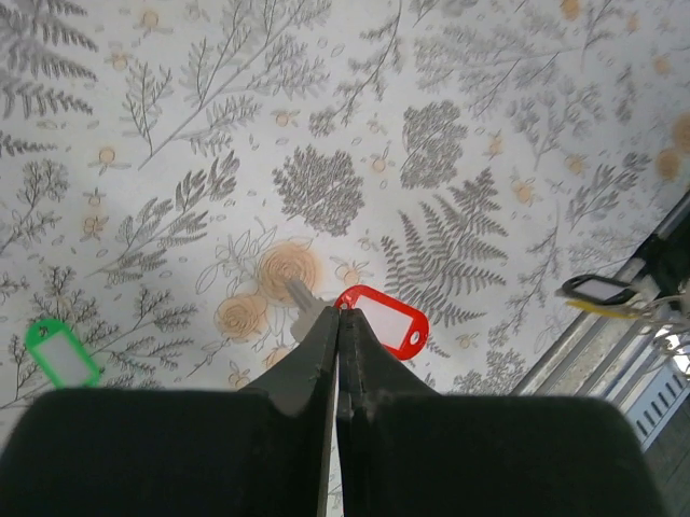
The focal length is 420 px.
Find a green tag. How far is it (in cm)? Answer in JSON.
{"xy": [54, 347], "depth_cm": 23.2}
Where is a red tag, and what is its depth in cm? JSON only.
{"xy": [399, 325], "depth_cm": 16.6}
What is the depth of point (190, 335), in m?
0.25
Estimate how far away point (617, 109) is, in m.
0.36
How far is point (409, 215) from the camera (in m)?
0.30
